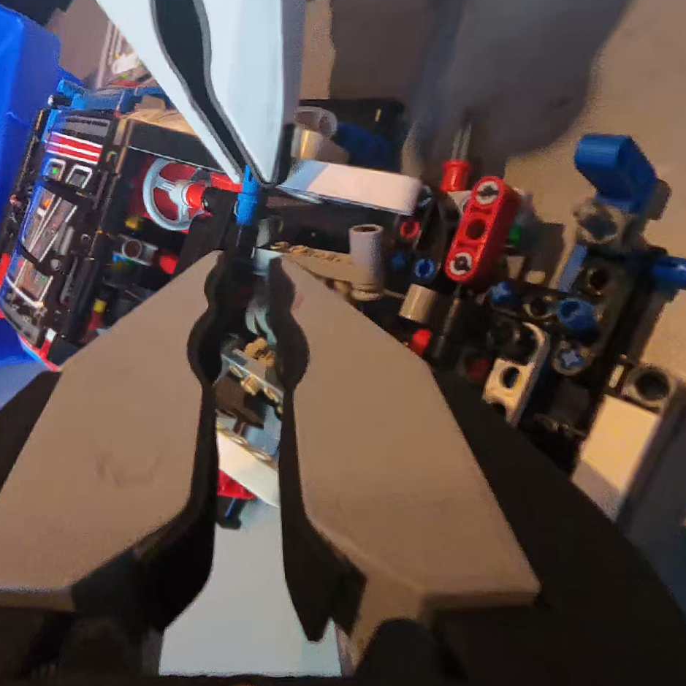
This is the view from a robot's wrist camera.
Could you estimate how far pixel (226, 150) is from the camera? 14.0 cm, roughly.
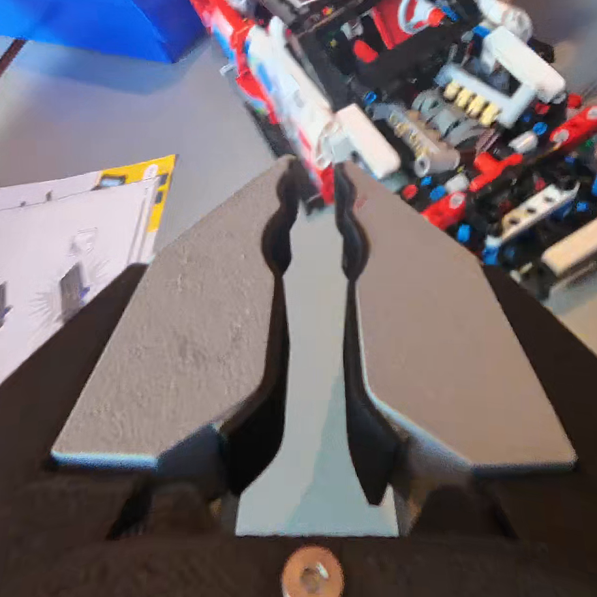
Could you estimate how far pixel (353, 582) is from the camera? 5.5 cm, roughly.
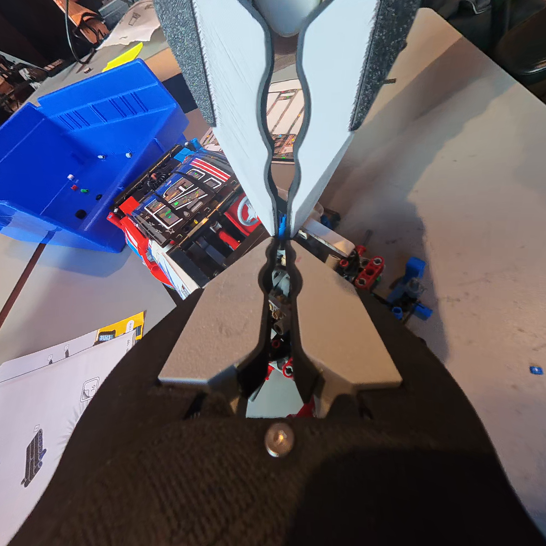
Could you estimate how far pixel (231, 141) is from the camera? 11.2 cm, roughly.
